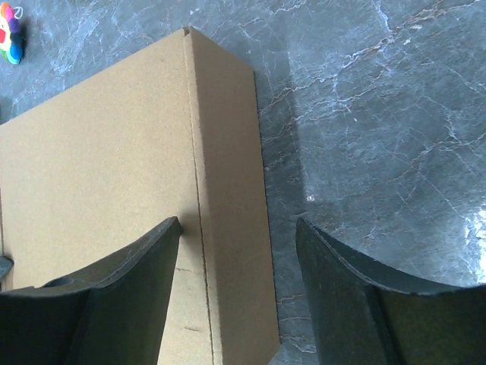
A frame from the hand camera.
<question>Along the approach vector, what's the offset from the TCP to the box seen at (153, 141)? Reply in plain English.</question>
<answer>Estimated 0.040 meters.</answer>
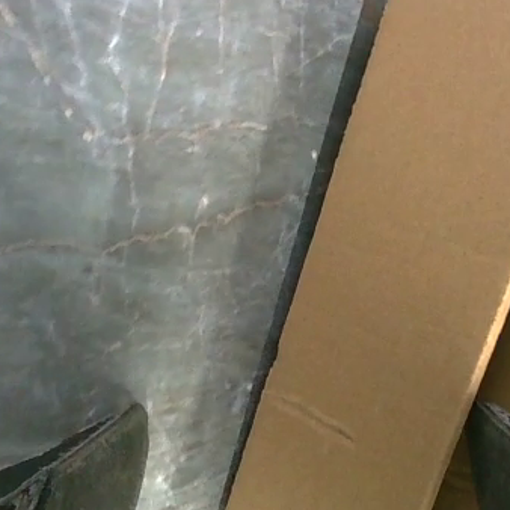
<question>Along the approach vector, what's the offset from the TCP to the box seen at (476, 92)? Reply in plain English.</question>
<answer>Estimated 0.049 meters.</answer>
